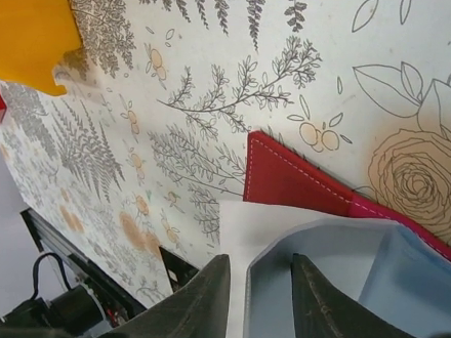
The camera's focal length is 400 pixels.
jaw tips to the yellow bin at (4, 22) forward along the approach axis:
0.15 m.
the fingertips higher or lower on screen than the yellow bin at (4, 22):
Lower.
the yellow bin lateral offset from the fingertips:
0.15 m to the left.
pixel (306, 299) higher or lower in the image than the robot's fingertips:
Lower.
